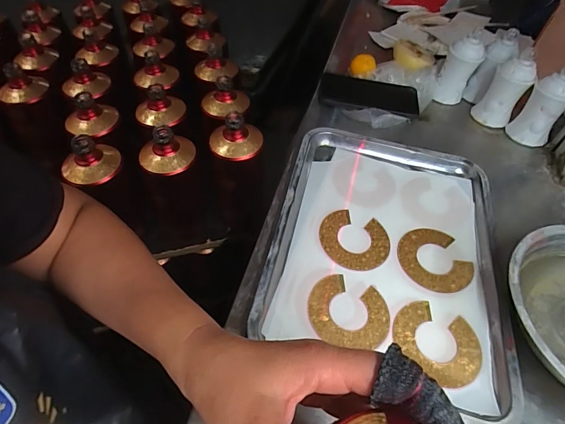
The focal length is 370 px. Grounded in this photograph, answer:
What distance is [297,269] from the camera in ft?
1.365

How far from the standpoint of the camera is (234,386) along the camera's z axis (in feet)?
0.634

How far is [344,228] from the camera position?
460 mm

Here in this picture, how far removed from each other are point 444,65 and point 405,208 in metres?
0.297

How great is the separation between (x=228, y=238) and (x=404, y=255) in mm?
286

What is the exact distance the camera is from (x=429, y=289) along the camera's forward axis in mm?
423

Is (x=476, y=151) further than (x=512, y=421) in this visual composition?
Yes

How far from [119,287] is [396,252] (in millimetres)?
312

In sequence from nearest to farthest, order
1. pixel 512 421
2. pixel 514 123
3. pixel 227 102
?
pixel 512 421
pixel 227 102
pixel 514 123

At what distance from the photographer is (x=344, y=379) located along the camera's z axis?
0.193m

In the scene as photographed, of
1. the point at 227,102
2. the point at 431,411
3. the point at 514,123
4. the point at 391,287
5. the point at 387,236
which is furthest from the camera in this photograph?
the point at 514,123

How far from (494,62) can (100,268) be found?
647 mm

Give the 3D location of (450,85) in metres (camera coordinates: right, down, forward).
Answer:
(0.290, -0.220, 0.641)

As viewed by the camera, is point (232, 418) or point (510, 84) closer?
point (232, 418)

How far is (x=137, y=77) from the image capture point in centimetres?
60.3

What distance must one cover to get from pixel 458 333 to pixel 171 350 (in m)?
0.304

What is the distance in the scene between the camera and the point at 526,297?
420 millimetres

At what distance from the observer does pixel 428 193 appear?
51.2 centimetres

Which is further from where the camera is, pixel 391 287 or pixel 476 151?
pixel 476 151

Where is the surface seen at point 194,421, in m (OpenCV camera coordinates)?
(-0.076, 0.180, 0.319)

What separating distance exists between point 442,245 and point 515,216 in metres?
0.146

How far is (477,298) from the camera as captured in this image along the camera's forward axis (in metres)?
0.415

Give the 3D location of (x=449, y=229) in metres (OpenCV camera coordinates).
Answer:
(0.207, 0.021, 0.469)
